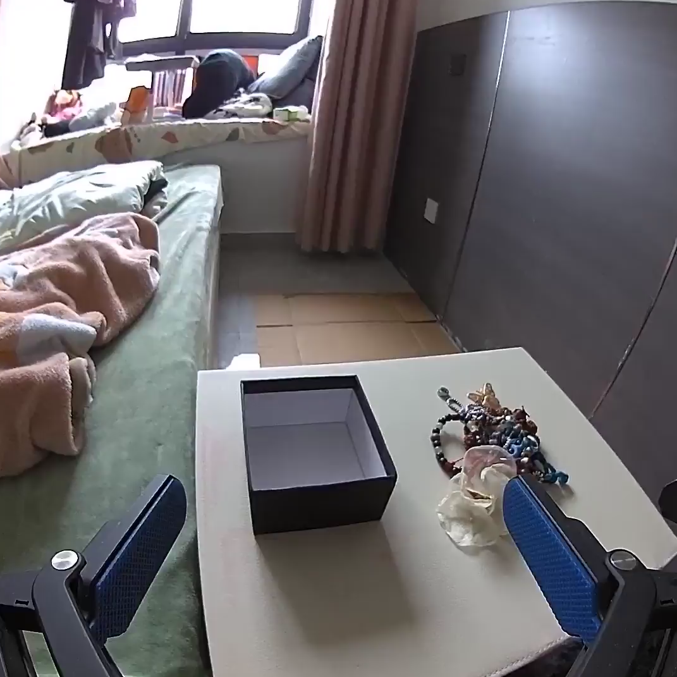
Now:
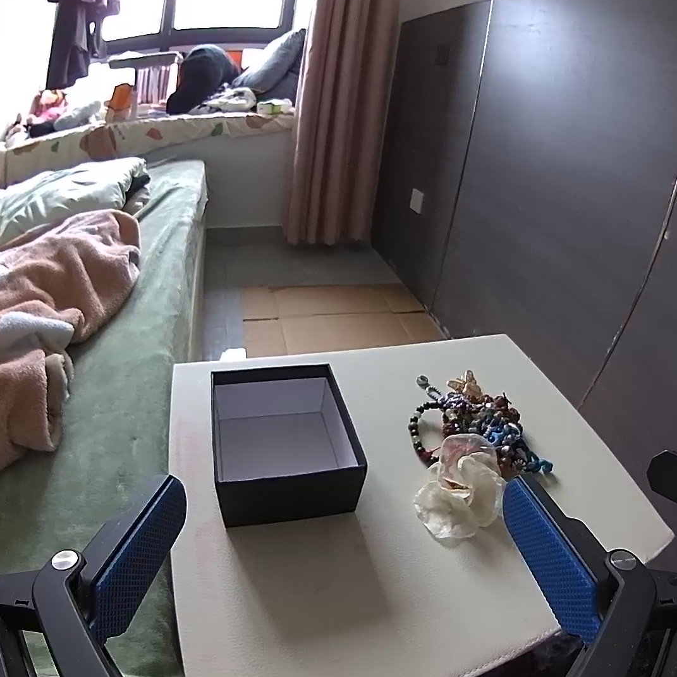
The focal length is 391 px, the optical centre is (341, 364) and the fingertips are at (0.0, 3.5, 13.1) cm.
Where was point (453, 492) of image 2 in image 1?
[476, 502]
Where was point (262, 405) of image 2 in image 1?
[290, 414]
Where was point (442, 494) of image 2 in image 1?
[465, 503]
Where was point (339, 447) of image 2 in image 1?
[365, 457]
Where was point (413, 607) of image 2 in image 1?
[436, 613]
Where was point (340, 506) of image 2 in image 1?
[367, 515]
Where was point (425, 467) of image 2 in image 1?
[447, 477]
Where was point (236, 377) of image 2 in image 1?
[265, 386]
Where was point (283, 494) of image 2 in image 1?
[314, 502]
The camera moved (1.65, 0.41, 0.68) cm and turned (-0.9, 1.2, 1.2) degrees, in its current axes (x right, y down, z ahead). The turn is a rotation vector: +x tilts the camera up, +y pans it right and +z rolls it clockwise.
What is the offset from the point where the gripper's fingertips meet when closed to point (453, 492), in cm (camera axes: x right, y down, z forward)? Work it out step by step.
Match in image 1: (476, 502)
Lens distortion: too large to triangulate
Depth: about 27.8 cm
Right of the camera: about 8.5 cm
Down from the camera: about 9.8 cm
Offset = (right, down, depth) - fingertips = (8.5, 9.8, 27.8) - (0.0, 3.5, 13.1) = (8.5, 6.3, 14.7) cm
Would closing now pinch that exact spot? no
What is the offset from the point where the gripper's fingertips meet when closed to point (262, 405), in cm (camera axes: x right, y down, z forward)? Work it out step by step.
Match in image 1: (290, 414)
Lens distortion: too large to triangulate
Depth: about 35.1 cm
Right of the camera: about -7.3 cm
Down from the camera: about 3.8 cm
Offset = (right, down, depth) - fingertips = (-7.3, 3.8, 35.1) - (0.0, 3.5, 13.1) = (-7.3, 0.3, 22.0) cm
Would closing now pinch that exact spot? no
